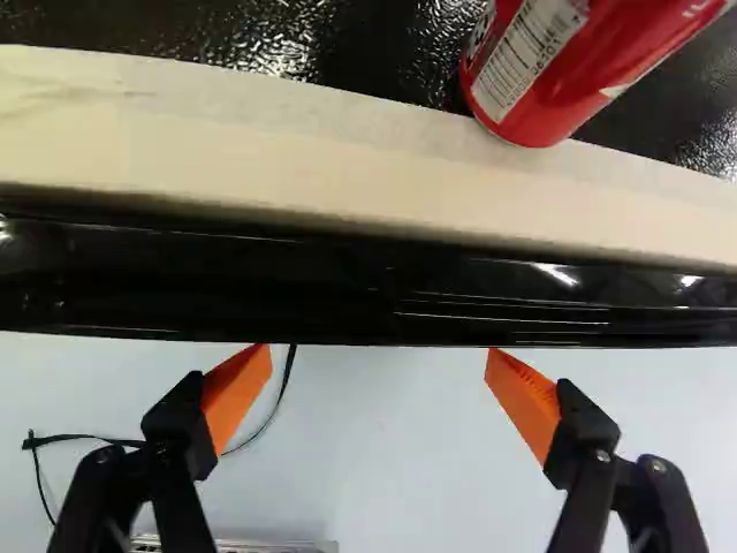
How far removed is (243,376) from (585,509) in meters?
0.152

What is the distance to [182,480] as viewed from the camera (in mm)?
92

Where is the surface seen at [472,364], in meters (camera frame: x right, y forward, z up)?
(0.334, 0.978, -0.273)

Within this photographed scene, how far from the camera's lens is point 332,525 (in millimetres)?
791

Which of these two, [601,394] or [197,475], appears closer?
[197,475]

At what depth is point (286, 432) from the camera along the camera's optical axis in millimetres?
794

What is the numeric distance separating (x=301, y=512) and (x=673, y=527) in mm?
951

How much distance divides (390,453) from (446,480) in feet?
0.694

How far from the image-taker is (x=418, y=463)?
0.880m

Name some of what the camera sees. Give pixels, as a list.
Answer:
- black lip (346, 277)
- pale strip (346, 150)

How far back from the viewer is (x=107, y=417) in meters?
0.703

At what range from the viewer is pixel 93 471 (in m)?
0.092

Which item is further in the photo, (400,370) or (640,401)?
(640,401)

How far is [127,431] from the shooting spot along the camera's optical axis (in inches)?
27.89

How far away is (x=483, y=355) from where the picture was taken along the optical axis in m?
0.990

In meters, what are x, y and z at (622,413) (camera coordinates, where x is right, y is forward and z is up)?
(0.960, 1.063, -0.492)

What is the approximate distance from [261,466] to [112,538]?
0.836m

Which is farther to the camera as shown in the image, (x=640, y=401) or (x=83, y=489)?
(x=640, y=401)
